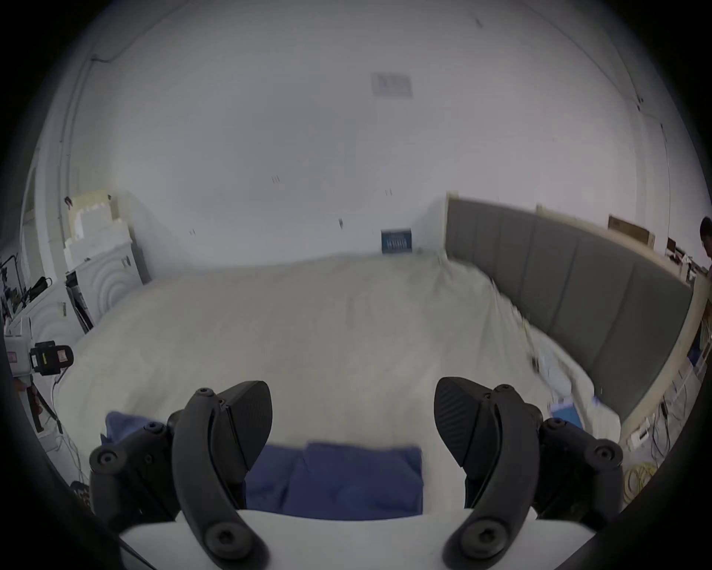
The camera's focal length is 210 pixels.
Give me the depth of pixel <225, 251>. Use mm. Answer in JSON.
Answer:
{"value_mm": 1151}
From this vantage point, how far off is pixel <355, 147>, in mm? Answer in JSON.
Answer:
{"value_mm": 967}
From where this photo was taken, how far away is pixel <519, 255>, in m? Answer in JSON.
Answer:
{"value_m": 0.519}
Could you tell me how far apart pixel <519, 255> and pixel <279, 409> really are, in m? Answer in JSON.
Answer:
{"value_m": 0.752}
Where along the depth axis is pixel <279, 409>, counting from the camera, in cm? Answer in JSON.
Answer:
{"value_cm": 34.6}
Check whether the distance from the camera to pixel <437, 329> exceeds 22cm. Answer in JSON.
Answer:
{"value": true}
